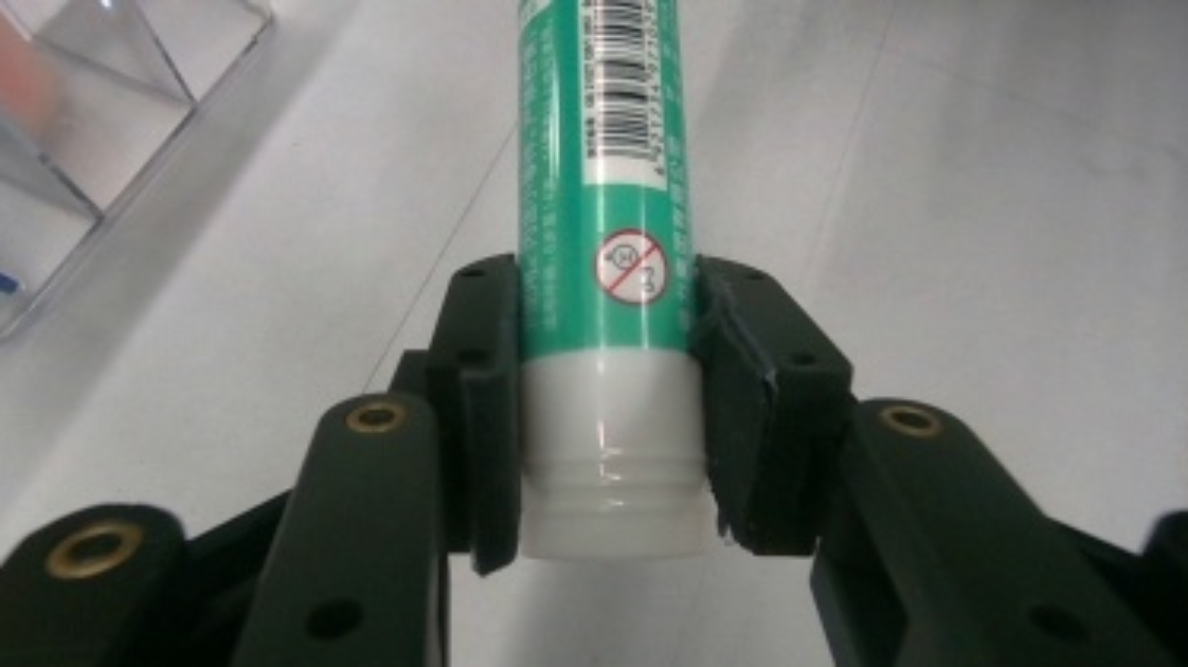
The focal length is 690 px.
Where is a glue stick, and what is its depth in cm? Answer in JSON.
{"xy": [611, 420], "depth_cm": 7.6}
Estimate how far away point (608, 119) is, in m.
0.083
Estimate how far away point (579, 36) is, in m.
0.086
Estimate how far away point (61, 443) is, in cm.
16.2
